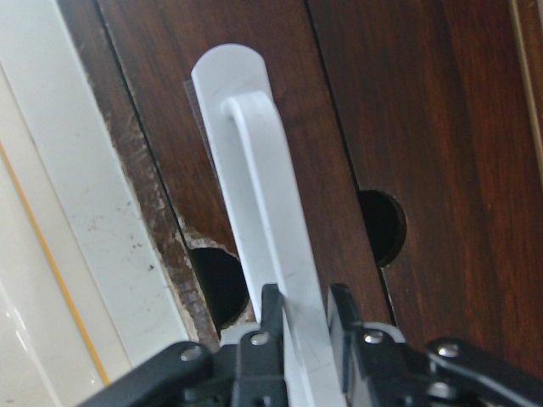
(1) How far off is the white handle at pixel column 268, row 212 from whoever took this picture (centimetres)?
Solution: About 13.4 cm.
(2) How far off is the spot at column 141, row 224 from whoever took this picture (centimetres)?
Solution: About 17.0 cm.
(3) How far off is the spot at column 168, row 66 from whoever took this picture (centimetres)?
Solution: About 15.9 cm.
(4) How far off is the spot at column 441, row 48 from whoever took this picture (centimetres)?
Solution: About 18.1 cm.
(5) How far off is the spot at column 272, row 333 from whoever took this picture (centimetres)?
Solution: About 11.5 cm.
